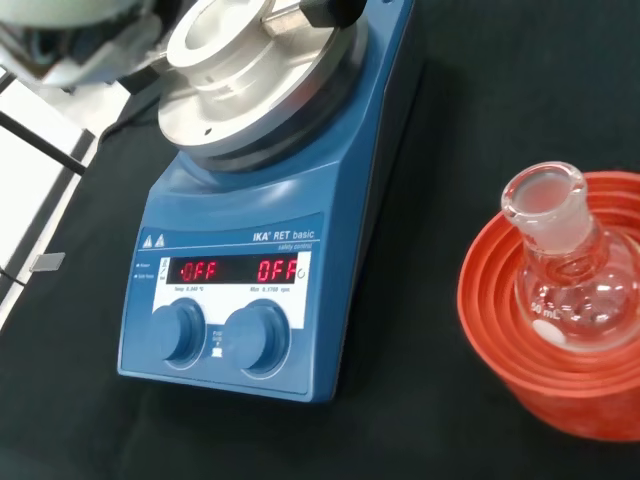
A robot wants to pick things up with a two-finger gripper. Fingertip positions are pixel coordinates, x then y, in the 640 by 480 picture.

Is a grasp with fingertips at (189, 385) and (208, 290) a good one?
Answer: No

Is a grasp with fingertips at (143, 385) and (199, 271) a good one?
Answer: Yes

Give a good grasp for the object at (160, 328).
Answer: [[165, 380], [185, 288]]

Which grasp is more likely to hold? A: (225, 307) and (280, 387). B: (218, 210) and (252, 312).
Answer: A

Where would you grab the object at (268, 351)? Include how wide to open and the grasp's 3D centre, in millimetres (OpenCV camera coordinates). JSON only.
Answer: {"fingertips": [[245, 392], [267, 285]], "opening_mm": 55, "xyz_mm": [-34, 50, 315]}

